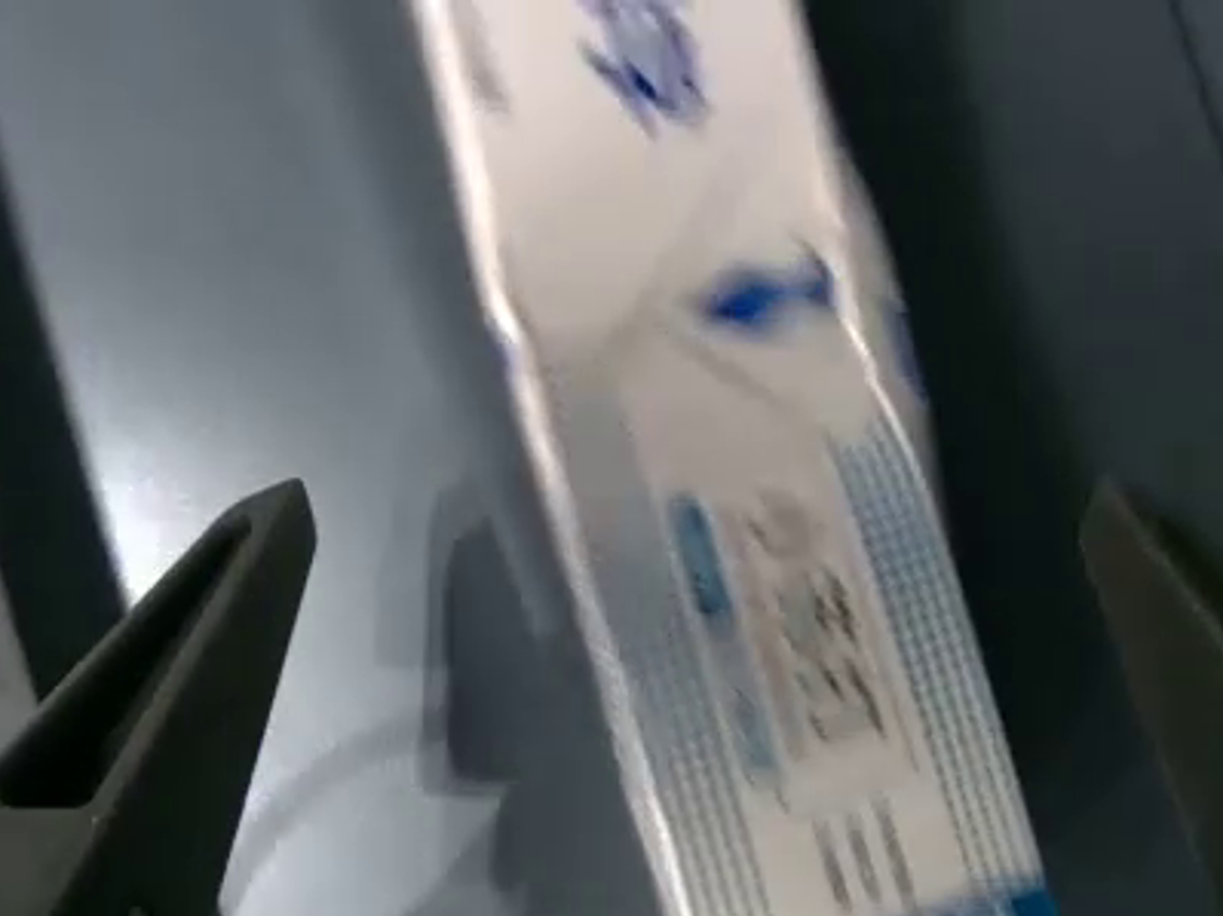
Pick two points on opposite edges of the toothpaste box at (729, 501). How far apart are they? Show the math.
Physical span ≈ 5.9 cm
Edges: (561, 551), (925, 443)
Span in pixels = √((925 - 561)² + (551 - 443)²) = 380 px
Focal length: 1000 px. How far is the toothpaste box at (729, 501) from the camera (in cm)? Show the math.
Depth = focal length · physical span / span in pixels = 1000 · 5.9 / 380 = 15.5 cm
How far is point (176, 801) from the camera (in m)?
0.087
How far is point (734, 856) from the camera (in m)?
0.146
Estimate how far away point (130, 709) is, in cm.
8.9
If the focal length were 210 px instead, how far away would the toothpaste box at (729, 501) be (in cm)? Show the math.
Depth = focal length · physical span / span in pixels = 210 · 5.9 / 380 = 3.3 cm
